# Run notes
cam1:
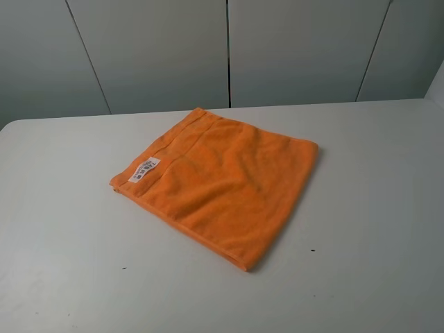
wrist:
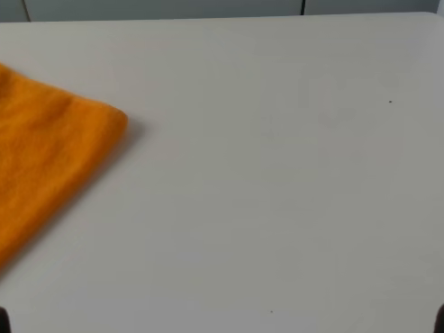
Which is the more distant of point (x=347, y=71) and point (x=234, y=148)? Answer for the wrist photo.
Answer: point (x=347, y=71)
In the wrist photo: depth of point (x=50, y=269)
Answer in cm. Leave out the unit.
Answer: 37.7
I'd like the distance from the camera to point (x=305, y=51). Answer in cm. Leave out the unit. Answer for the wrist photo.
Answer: 56.8
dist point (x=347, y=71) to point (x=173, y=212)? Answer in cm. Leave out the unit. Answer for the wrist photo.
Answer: 24.0
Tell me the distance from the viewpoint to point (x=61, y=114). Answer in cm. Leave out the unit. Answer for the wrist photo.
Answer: 48.6
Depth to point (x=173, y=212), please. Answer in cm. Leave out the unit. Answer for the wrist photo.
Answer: 41.5
